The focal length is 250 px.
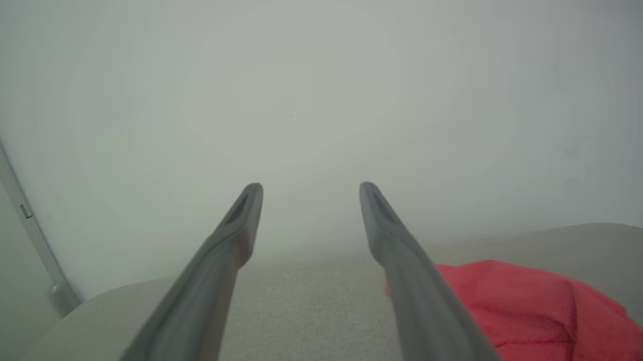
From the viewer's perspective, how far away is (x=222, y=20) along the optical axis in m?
0.477

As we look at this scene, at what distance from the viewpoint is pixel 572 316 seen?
0.198 metres

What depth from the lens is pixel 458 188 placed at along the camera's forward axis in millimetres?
620

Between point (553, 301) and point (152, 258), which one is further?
point (152, 258)

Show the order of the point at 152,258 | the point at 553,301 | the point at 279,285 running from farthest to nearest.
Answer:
the point at 152,258 → the point at 279,285 → the point at 553,301

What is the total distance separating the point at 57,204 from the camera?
0.561 m

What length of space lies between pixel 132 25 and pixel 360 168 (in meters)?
0.556

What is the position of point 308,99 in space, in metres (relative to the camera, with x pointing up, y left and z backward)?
(0.159, 0.026, -0.533)

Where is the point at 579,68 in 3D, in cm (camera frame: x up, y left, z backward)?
(25.1, -62.3, -55.7)

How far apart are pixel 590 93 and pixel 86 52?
115.6 cm

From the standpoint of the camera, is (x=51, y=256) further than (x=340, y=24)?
Yes

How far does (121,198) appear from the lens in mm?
569

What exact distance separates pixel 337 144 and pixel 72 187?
62.9cm

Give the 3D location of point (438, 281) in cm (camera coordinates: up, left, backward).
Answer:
(-2.7, -2.9, -6.0)

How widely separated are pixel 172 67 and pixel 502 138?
0.765 m

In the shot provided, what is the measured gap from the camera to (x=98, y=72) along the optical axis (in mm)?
486

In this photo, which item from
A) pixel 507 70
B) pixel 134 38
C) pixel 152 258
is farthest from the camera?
pixel 152 258

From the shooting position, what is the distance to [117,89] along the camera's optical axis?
0.498 metres

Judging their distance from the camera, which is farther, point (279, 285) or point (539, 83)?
point (539, 83)

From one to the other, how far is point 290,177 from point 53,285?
682mm

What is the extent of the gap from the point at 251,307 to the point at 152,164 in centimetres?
40.5

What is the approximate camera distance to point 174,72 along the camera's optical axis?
1.635 feet

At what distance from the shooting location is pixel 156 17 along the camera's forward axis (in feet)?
1.528
